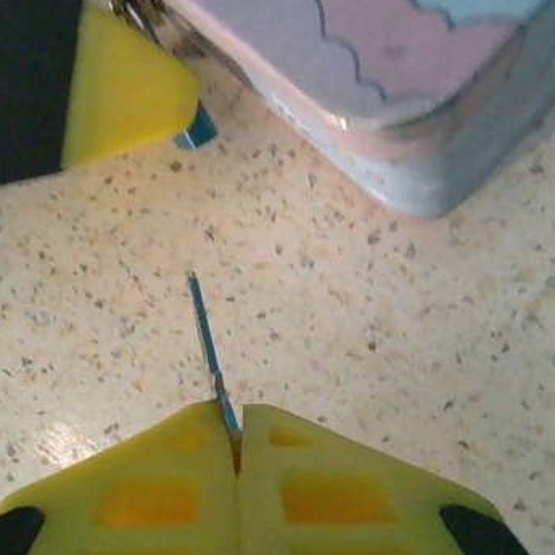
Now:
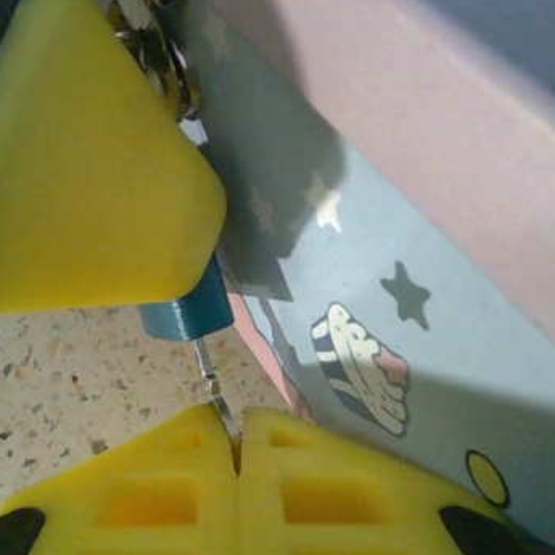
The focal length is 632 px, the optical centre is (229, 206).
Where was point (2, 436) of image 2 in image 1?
[108, 181]
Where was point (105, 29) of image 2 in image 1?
moved
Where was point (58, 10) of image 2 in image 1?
moved
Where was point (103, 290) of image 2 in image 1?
moved
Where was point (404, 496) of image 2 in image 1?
on the gripper
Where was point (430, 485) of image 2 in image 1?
on the gripper
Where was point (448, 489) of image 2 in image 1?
on the gripper
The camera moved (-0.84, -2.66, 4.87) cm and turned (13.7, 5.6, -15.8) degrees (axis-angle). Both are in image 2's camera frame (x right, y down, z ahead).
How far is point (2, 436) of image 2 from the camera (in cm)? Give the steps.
Same point in image 1: (108, 181)
Lens distortion: small
Corrected for the turn = (108, 181) rotated by (-13.7, -5.6, 15.8) degrees = (32, 291)
Parallax in y = 291 − 436 = -145 px
Pixels from centre = 291 − 206 = 85 px
Depth = (focal length × move down − pixels from centre × move ahead) / parallax = (632 × (-2.66) − 85 × 4.87) / (-145) = (-1681.12 − 413.95) / (-145) = -2095.07 / (-145) = 14.4 cm
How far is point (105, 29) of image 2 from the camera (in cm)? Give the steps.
Same point in image 1: it moved, so can't triangulate
Depth by eye ≈ 6.1 cm
